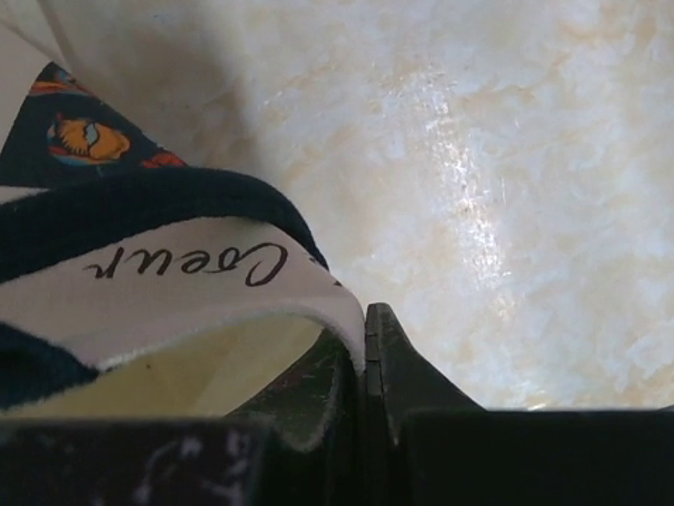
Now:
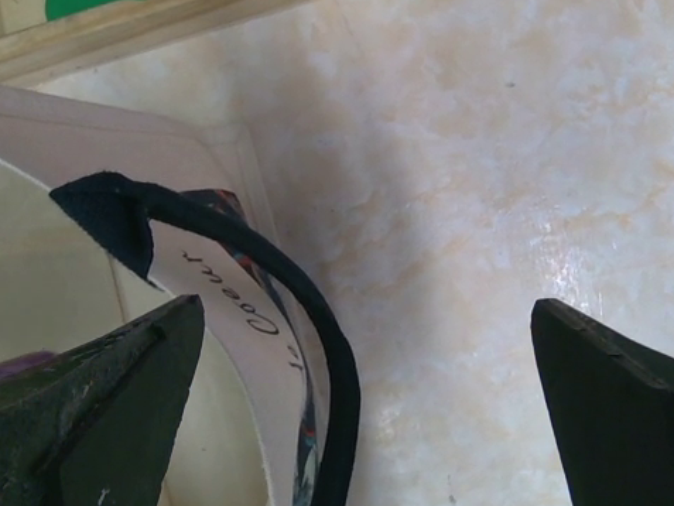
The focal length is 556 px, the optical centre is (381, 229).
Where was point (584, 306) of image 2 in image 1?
[486, 193]
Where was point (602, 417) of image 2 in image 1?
on the gripper
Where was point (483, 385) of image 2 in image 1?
[385, 286]
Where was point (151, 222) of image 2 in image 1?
moved
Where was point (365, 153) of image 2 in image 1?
[218, 29]
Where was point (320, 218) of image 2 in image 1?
[172, 117]
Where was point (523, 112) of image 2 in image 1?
out of view
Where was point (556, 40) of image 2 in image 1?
out of view
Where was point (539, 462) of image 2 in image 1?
[446, 355]
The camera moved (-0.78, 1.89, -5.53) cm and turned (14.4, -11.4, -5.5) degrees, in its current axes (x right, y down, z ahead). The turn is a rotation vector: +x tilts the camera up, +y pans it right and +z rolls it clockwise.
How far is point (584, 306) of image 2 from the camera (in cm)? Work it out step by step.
Same point in image 1: (486, 193)
Lens distortion: small
With the camera's turn undone = (486, 193) rotated by (-14.4, 11.4, 5.5) degrees = (607, 353)
Disparity in y = 353 - 306 = 47 px
Pixels from centre = 353 - 229 = 124 px
Depth = (focal length * move down - pixels from centre * move ahead) / disparity = (556 * 1.89 - 124 * (-5.53)) / 47 = (1050.84 - (-685.72)) / 47 = 1736.56 / 47 = 36.9 cm
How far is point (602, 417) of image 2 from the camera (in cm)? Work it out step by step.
Same point in image 1: it moves with the camera, so can't triangulate
Depth by eye ≈ 10.6 cm
